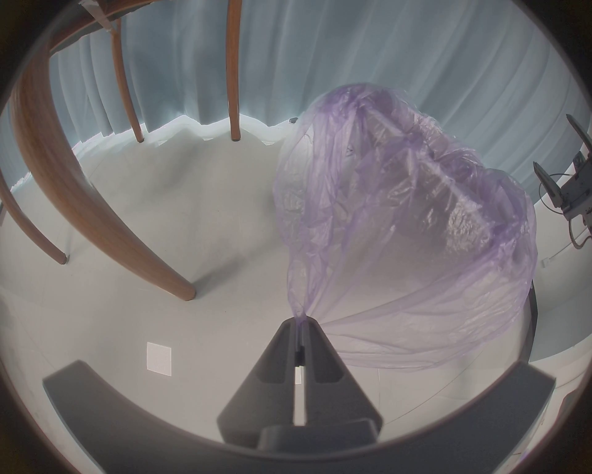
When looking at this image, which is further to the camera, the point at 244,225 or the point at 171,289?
the point at 244,225

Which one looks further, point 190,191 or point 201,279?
point 190,191

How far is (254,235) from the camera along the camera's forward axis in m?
0.287

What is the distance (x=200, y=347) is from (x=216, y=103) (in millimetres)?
587

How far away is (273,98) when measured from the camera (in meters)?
0.357

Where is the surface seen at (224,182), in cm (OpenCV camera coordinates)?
(-16.1, -12.4, 33.2)

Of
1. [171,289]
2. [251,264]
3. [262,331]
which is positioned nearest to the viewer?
[171,289]

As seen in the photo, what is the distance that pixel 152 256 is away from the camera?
131 millimetres

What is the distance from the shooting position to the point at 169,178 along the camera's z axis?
0.308 meters

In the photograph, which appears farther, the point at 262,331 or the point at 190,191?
the point at 190,191

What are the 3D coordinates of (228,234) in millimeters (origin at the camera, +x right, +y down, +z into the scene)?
(-120, -5, 276)

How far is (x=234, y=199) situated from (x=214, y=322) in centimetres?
23.3

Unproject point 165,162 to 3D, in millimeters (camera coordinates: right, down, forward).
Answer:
(-349, -201, 329)

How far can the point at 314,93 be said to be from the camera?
38.6cm

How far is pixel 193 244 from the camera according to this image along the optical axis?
9.89 inches

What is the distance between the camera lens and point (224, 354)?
7.19 inches

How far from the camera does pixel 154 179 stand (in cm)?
29.9

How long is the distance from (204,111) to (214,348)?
0.578 metres

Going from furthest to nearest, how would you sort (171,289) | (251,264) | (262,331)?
(251,264)
(262,331)
(171,289)

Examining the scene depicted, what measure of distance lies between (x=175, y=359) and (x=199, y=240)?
0.198 meters

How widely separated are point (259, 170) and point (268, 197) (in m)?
0.089

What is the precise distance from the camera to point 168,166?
32.6 centimetres

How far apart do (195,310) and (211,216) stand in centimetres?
17.2
